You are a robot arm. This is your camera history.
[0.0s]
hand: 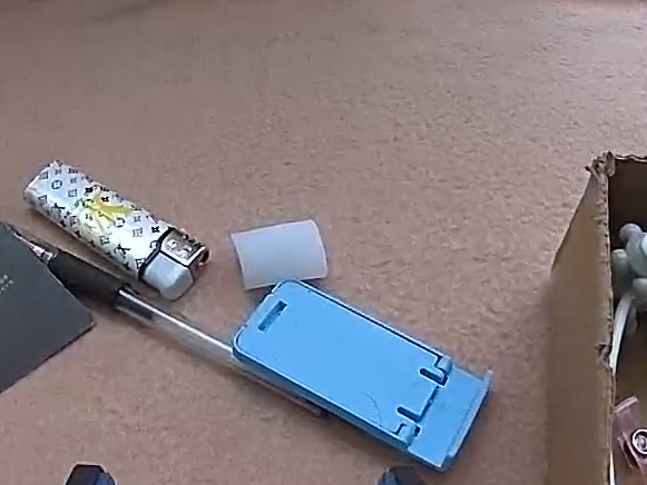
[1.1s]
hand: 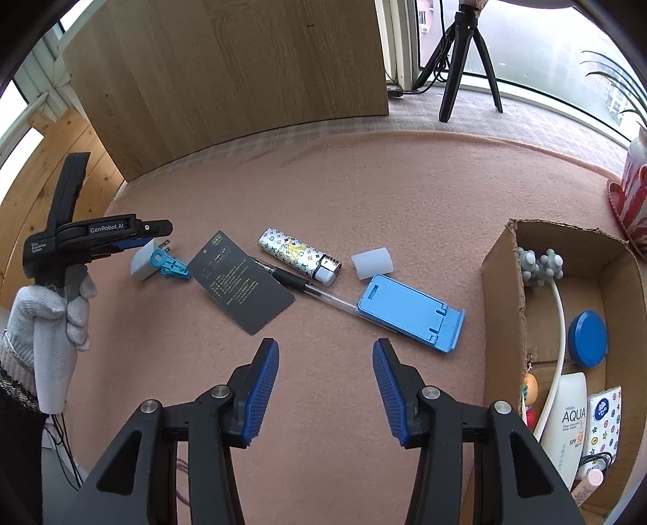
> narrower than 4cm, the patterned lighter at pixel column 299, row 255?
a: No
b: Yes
b
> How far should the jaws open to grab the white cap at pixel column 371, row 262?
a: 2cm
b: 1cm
a
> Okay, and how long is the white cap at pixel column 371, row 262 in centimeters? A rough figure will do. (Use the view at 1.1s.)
3cm
